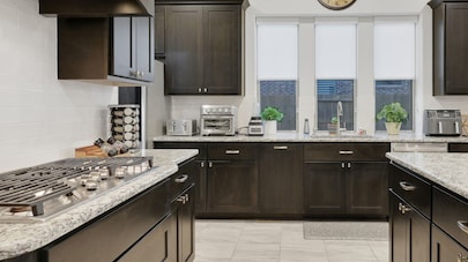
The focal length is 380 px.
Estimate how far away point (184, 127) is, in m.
4.465
